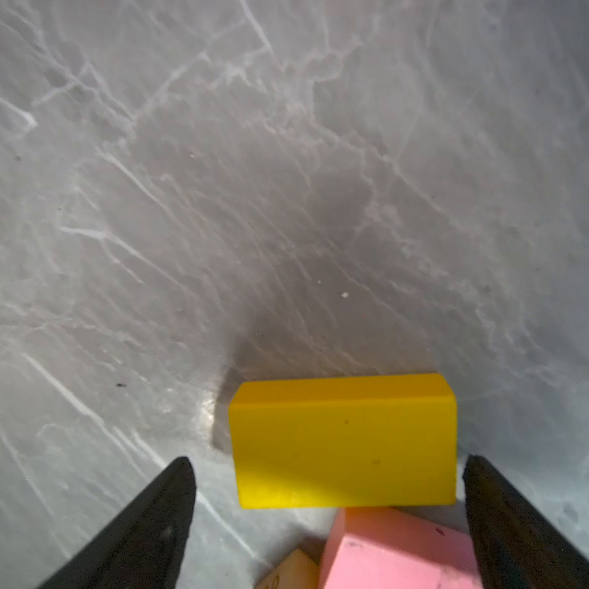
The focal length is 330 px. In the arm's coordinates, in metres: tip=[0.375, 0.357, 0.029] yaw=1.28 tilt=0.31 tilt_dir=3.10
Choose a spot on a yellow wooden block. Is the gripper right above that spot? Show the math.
Yellow wooden block: at (334, 442)
Where the gripper would land: (325, 474)
Error right in the image ≈ 0.003 m
Error up in the image ≈ 0.011 m
Image right, in the arm's axes = (cos(yaw), sin(yaw)) = (cos(1.28), sin(1.28)) = (0.287, 0.958)
Image up, in the arm's axes = (-sin(yaw), cos(yaw)) = (-0.958, 0.287)
Move = error right × image right + error up × image up = 0.003 × (0.287, 0.958) + 0.011 × (-0.958, 0.287) = (-0.010, 0.006) m
Target = tip + move = (0.375, 0.357) + (-0.010, 0.006) = (0.365, 0.363) m
Distance to move = √((-0.010)² + 0.006²) = 0.012 m
Lined up (within 0.02 m)? 0.012 < 0.02, so yes
